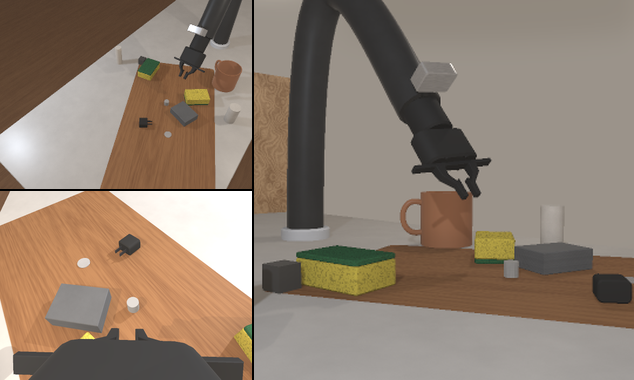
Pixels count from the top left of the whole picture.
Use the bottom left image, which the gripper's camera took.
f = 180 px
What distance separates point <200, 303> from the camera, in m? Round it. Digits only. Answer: 0.27
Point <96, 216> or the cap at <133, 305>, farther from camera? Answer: point <96, 216>
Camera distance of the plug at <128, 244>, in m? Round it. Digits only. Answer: 0.33
